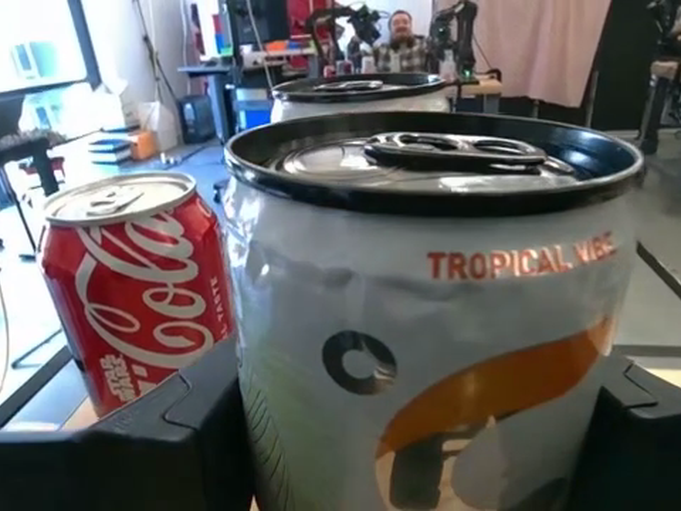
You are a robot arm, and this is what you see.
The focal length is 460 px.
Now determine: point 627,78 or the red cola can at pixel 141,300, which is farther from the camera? Point 627,78
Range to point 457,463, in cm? Approximately 6.2 centimetres
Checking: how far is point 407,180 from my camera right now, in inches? Approximately 2.8 inches
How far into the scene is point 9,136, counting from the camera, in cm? Approximately 220.2 centimetres
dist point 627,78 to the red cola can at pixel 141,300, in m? Approximately 4.327 metres
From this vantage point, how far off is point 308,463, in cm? Approximately 6.6 centimetres
